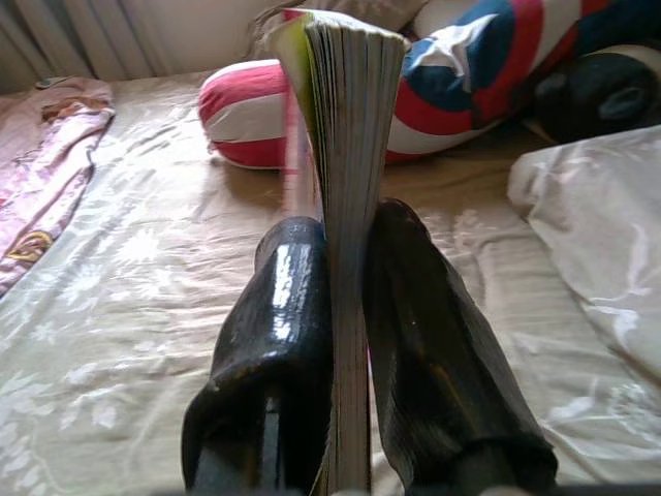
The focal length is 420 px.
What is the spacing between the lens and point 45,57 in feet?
4.477

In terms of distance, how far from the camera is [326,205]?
0.264 ft

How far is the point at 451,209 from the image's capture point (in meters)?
0.680

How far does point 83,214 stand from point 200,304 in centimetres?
38.3

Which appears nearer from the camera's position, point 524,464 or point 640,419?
point 524,464

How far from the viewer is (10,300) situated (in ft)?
2.042

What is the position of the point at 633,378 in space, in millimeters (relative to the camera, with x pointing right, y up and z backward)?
(307, -134, -406)

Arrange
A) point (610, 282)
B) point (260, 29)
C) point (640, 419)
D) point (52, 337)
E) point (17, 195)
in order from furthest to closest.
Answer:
point (260, 29) → point (17, 195) → point (52, 337) → point (610, 282) → point (640, 419)

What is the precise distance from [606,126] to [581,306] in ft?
1.067

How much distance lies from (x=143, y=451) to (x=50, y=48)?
143.8 centimetres

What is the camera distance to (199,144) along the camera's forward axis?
0.968 meters

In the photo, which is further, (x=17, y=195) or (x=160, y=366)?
(x=17, y=195)

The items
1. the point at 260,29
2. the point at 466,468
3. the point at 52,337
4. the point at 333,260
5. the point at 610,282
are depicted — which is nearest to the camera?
the point at 466,468

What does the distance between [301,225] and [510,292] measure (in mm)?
518

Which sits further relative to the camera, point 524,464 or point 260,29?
point 260,29

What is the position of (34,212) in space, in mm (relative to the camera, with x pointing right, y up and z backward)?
(-545, 60, -768)

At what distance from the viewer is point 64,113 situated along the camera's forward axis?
1.060 metres

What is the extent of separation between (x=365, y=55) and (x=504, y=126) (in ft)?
2.766

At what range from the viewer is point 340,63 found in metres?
0.072

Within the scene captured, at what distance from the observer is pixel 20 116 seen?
1077mm

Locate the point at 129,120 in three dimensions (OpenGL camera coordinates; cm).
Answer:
(-53.6, 33.8, -111.9)

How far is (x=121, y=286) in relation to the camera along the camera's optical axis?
0.625 metres

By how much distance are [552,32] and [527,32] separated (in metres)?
0.042
